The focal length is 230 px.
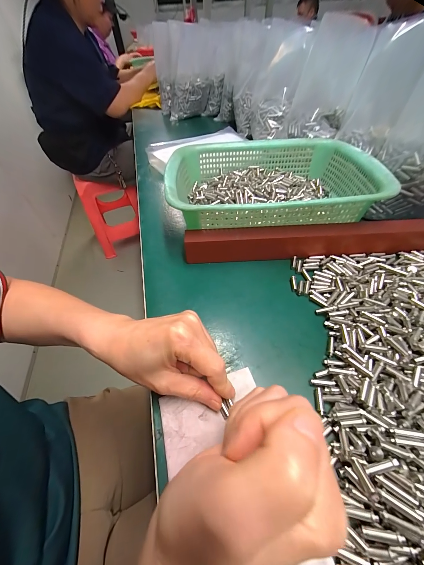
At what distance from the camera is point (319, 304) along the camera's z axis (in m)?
0.256

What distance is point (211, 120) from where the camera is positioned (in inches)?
30.95

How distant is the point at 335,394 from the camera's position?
0.187 metres

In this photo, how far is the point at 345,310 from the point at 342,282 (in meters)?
0.042

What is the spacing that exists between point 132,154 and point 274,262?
3.597 feet

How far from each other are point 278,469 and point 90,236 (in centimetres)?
191.7

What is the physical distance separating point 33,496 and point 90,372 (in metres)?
0.263

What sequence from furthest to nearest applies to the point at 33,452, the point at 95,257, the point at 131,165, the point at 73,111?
the point at 95,257 → the point at 131,165 → the point at 73,111 → the point at 33,452

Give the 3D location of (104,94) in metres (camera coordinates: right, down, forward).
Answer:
(-0.405, -0.710, 0.852)

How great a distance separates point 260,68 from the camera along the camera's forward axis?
560 millimetres

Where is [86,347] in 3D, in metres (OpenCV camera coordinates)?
(-0.109, 0.056, 0.195)

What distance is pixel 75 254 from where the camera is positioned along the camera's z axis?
1742mm

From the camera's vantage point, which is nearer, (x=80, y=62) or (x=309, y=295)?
(x=309, y=295)

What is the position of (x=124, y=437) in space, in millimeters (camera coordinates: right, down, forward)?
(-131, 233, 340)

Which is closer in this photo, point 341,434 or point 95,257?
point 341,434

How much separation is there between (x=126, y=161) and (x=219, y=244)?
42.11 inches

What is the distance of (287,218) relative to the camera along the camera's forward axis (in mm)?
289

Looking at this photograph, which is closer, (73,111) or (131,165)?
(73,111)

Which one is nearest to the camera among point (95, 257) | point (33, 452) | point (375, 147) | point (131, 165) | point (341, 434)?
point (341, 434)

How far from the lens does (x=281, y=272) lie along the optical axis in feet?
0.968

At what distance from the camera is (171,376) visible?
0.176 meters

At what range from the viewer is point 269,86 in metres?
0.527

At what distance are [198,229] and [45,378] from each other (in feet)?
1.333
